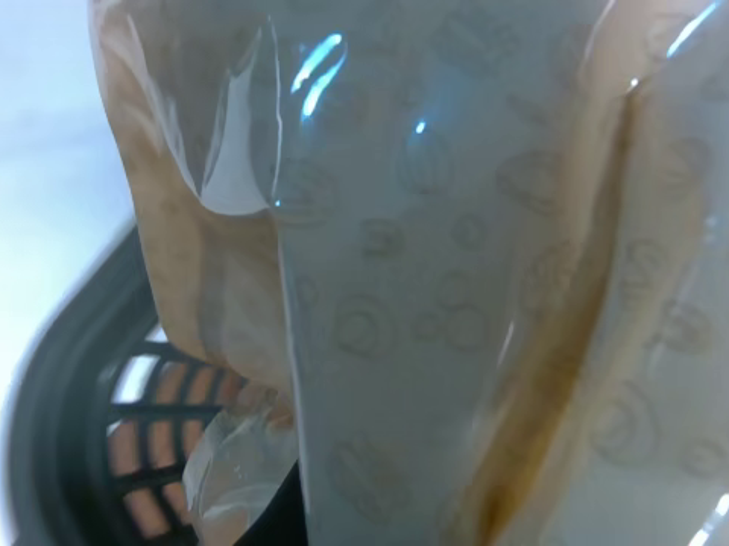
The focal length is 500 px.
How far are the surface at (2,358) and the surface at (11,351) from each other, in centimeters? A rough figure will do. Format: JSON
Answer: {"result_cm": 1}
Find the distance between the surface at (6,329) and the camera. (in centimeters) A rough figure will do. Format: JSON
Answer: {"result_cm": 40}
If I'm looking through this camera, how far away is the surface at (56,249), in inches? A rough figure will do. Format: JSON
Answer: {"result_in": 16}
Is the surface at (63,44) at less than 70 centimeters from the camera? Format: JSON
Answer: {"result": true}
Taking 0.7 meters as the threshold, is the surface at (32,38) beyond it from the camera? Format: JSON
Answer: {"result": false}
